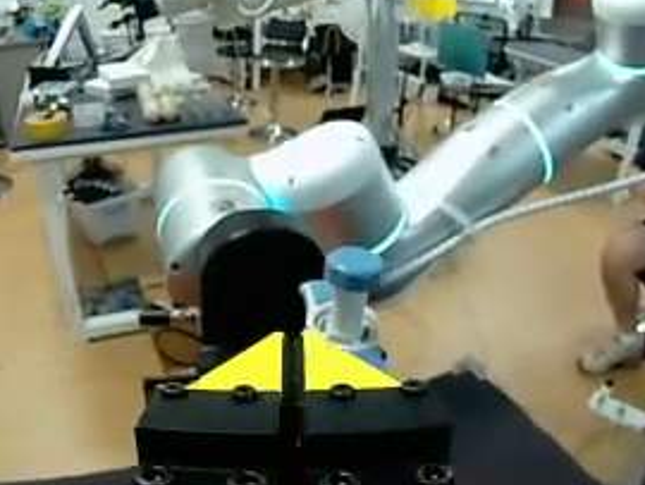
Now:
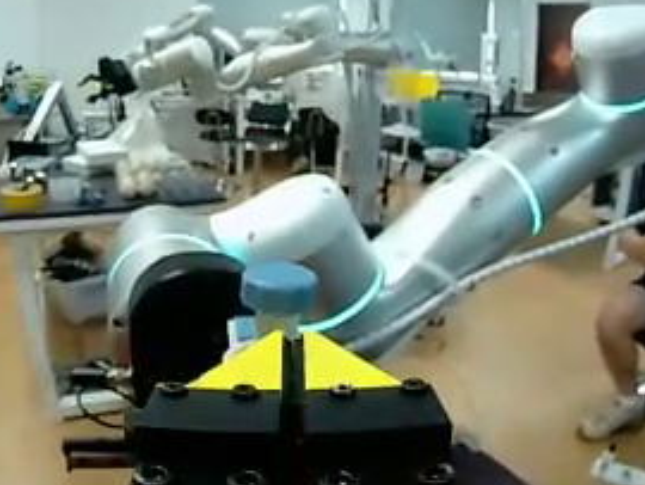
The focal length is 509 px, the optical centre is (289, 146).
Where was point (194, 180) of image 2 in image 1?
[216, 102]
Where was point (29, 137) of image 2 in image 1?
[50, 62]
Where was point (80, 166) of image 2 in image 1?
[102, 90]
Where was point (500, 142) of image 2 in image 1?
[518, 94]
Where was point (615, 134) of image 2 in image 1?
[627, 94]
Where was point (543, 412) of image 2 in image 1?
[546, 341]
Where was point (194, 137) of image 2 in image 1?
[211, 53]
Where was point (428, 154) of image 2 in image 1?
[445, 77]
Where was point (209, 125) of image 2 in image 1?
[225, 41]
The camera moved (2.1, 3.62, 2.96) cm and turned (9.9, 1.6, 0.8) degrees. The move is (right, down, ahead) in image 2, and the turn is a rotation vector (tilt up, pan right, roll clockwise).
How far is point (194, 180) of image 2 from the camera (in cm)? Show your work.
Same point in image 1: (216, 102)
Lens distortion: small
Corrected for the turn = (216, 102) rotated by (-9.9, -1.6, -0.8) degrees = (201, 191)
Disparity in y = 191 - 180 = 11 px
Pixels from centre = 191 - 146 = 45 px
Depth = (focal length * move down - pixels from centre * move ahead) / disparity = (509 * 3.62 - 45 * 2.96) / 11 = (1842.58 - 133.2) / 11 = 1709.38 / 11 = 155.4 cm
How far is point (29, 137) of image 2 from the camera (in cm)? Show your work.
Same point in image 1: (50, 62)
Lens distortion: too large to triangulate
Depth by eye ~ 174.0 cm
